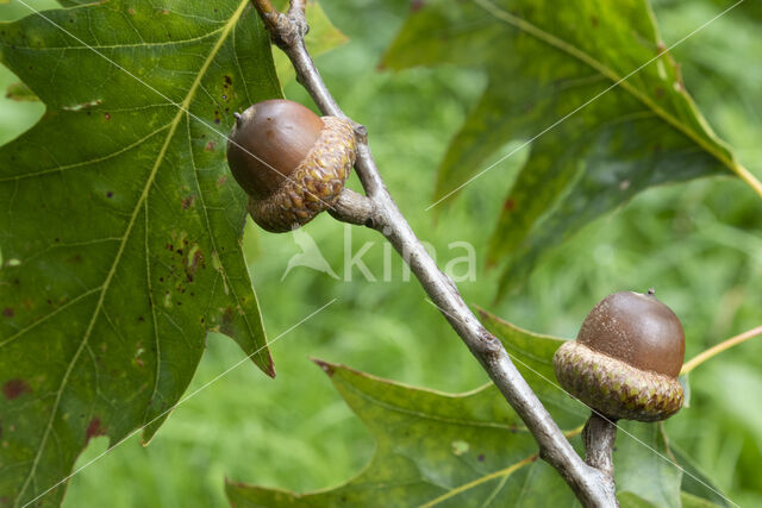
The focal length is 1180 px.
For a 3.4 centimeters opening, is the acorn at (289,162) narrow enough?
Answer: Yes
